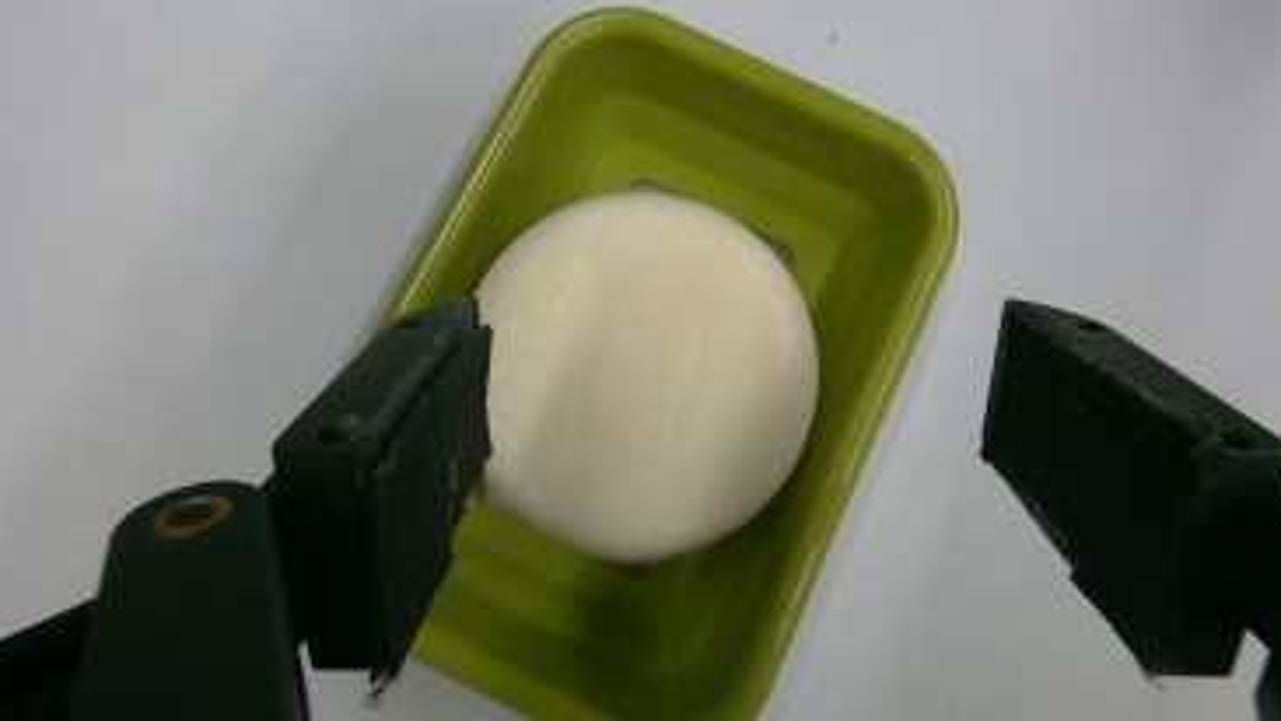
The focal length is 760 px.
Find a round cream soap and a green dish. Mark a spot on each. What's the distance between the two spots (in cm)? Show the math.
Round cream soap: at (645, 397), depth ≈ 12.7 cm
Green dish: at (883, 215), depth ≈ 16.3 cm
Difference in the image plane ≈ 6.1 cm
Depth difference = 16.3 − 12.7 = 3.6 cm
Distance = √(difference in the image plane² + depth difference²) = √(6.1² + 3.6²) = 7.1 cm
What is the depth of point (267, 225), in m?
0.182
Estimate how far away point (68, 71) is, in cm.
18.9
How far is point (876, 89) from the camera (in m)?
0.194
